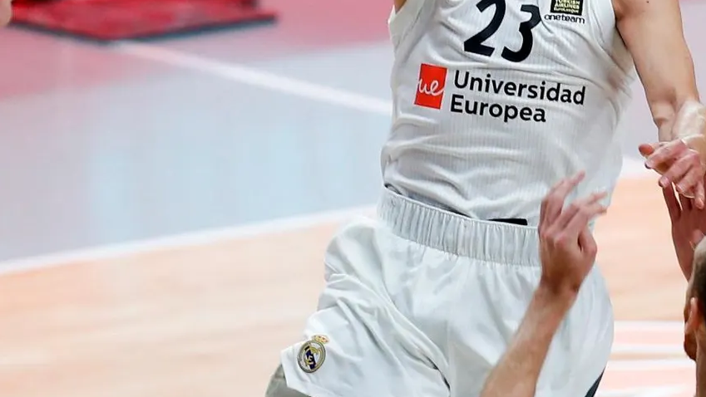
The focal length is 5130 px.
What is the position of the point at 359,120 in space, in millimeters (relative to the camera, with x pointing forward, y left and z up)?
(22878, -30, 347)

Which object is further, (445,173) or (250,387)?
(250,387)

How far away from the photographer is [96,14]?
25601mm

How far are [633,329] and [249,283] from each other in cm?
163

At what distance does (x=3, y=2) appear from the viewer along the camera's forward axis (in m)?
10.7

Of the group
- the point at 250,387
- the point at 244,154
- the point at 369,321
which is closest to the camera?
the point at 369,321

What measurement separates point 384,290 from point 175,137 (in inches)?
418

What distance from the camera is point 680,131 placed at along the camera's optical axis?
35.9 feet

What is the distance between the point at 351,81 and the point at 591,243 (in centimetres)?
1521

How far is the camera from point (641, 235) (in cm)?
2022

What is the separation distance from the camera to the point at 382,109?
2313 cm

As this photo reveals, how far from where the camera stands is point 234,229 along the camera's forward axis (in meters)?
20.3

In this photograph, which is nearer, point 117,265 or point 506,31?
point 506,31

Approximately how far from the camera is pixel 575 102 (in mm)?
11963

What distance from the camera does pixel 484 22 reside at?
39.3 ft

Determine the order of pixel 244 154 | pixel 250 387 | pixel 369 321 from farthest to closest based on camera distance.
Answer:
pixel 244 154 > pixel 250 387 > pixel 369 321

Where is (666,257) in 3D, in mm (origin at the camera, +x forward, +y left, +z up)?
(19719, -1207, -226)

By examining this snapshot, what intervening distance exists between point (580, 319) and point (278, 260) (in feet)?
24.8

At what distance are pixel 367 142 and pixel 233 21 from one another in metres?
3.37

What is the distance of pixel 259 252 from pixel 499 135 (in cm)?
791

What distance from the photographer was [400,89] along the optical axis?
12219 mm

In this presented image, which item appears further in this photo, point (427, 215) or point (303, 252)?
point (303, 252)

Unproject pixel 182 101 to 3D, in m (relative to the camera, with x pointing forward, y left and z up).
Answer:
(23.25, 0.77, 0.44)
